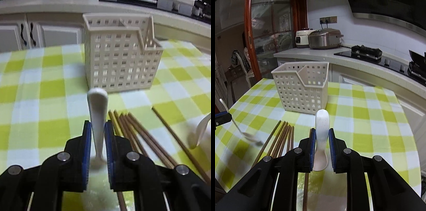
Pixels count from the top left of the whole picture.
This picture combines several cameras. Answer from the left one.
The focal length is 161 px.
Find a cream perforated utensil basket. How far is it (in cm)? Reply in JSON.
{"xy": [122, 55], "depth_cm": 27.9}
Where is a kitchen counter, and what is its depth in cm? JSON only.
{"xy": [73, 1], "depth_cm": 62.8}
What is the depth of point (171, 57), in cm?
47.6
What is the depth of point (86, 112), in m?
0.302
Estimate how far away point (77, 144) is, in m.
0.086
